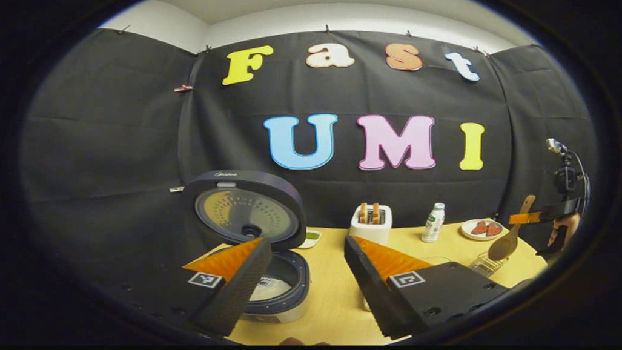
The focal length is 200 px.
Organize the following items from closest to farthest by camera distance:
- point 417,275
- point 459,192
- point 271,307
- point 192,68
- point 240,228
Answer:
point 417,275 < point 271,307 < point 240,228 < point 459,192 < point 192,68

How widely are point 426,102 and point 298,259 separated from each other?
0.867m

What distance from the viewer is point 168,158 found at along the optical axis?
33.86 inches

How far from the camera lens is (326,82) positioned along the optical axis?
812 mm

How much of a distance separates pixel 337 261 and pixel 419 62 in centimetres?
104.6

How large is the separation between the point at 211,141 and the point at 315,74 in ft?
2.176

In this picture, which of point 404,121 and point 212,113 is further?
point 212,113

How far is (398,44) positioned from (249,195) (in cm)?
102.3

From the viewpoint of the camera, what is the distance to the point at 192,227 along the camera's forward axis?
3.360ft

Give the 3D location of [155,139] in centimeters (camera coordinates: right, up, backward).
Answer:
(-82.8, 19.9, -76.4)

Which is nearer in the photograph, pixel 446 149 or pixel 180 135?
pixel 446 149

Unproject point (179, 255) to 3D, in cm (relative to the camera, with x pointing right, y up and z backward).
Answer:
(-80.6, -58.4, -89.7)

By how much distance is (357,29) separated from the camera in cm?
77.6

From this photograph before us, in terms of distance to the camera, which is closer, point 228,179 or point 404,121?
point 228,179

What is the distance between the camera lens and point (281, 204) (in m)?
0.318

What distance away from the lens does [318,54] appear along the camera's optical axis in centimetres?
79.6

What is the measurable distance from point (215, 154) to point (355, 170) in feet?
2.327

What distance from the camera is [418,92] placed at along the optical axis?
713 mm

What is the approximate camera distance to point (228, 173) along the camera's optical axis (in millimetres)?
292

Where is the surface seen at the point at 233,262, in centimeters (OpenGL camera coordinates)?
(-4.7, -6.1, -10.0)

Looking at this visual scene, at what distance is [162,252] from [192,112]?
95.2cm

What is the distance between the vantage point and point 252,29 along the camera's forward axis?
0.839m

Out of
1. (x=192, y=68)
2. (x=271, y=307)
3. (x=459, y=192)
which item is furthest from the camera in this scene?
(x=192, y=68)
